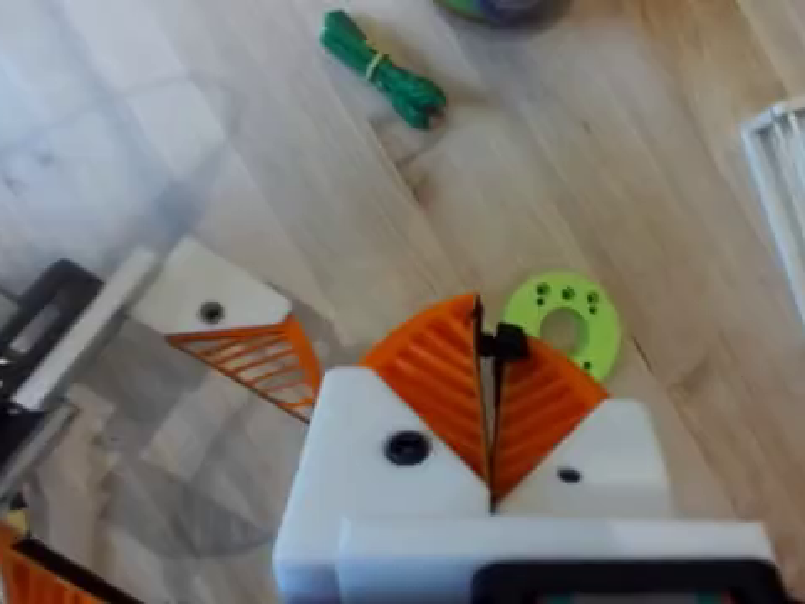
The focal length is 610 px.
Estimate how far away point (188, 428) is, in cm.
40.8
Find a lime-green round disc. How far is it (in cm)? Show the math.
Position in the image: (552, 292)
Opposite edges: (522, 284), (620, 346)
Apparent span = √((620 − 522)² + (346 − 284)²) = 116 px
Physical span ≈ 8.5 cm
Distance from the camera = focal length × physical span / apparent span = 610 × 8.5 / 116 = 44.7 cm
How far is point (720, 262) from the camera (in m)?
0.489
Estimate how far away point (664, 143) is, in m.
0.488
